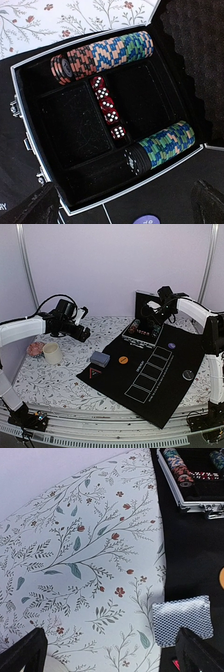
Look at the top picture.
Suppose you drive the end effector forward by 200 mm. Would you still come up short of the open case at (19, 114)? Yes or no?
No
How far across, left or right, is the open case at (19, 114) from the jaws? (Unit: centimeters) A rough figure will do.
13 cm left
